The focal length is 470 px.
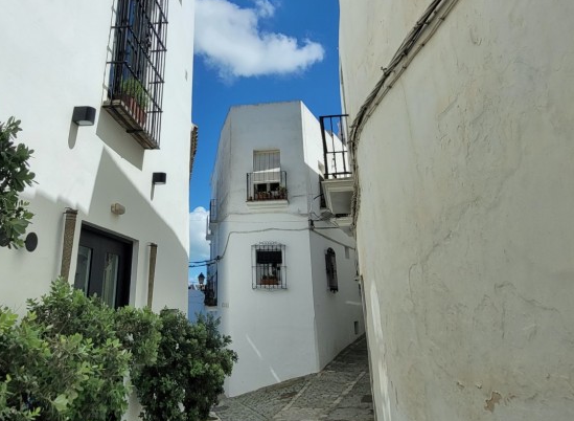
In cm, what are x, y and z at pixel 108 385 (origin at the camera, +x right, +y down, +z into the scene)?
(-108, 103, 284)

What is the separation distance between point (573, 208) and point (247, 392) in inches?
464

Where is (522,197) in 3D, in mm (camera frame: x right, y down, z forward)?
(841, -63, 1867)

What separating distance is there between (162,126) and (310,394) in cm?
703

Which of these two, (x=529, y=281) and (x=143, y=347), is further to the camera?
(x=143, y=347)

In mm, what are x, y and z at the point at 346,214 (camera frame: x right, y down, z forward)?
(1130, 17, 9859)

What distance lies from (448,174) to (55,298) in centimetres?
261

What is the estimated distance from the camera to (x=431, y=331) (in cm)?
298

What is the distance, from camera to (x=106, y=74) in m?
4.82

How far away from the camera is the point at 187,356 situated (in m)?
5.64

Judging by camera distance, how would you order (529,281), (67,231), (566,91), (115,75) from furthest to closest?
(115,75), (67,231), (529,281), (566,91)

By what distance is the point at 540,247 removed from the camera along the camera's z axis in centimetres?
178

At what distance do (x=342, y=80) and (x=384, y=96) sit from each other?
14.7ft

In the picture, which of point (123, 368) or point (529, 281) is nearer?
point (529, 281)

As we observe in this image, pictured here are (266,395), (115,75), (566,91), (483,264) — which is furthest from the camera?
(266,395)

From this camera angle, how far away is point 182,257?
7128mm

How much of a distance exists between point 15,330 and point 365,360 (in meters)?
12.8

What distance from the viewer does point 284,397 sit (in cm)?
1100

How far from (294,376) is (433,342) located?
10126 mm

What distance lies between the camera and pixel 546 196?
172cm

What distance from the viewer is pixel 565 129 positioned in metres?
1.60

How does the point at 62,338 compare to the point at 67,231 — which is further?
the point at 67,231

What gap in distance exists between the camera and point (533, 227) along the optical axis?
1.81 metres
